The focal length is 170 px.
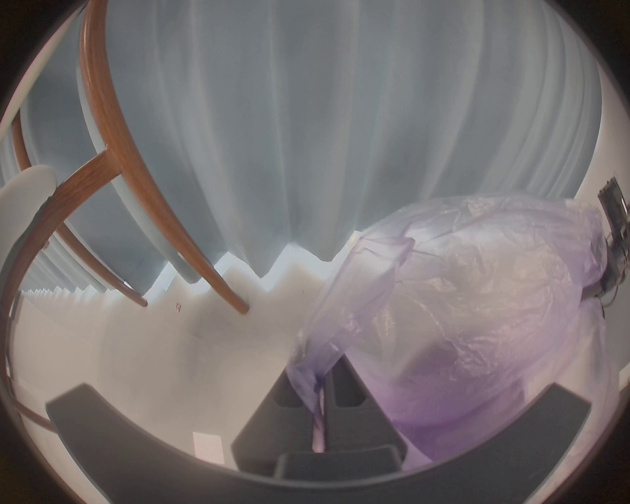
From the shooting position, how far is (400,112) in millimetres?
243

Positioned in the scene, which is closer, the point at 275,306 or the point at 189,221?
the point at 189,221

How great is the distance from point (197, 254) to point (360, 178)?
0.337 meters

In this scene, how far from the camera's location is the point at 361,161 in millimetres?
300

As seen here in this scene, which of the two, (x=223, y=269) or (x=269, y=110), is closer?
(x=269, y=110)

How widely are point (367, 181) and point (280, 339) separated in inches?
16.32

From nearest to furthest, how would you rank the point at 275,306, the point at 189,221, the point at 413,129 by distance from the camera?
1. the point at 413,129
2. the point at 189,221
3. the point at 275,306

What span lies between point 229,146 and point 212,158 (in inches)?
1.16

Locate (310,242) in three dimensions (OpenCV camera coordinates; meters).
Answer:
(-0.009, -0.025, 0.425)

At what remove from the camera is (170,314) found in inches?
14.58

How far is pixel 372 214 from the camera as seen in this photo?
44.4 cm

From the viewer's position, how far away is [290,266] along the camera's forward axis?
0.478 metres

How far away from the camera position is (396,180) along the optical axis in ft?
1.128

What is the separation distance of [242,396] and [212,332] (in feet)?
0.542

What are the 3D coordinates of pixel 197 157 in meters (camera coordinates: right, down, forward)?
(-0.205, -0.168, 0.236)

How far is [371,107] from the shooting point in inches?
9.13

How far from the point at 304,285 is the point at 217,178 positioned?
319mm

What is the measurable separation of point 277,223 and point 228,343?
302mm

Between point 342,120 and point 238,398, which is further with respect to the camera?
point 238,398

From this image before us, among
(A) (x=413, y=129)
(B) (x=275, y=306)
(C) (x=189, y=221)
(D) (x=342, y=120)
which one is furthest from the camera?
(B) (x=275, y=306)

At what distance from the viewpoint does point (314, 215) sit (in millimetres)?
353

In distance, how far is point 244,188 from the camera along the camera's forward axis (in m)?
0.259

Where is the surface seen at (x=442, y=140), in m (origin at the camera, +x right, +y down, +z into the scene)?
(0.231, -0.203, 0.227)
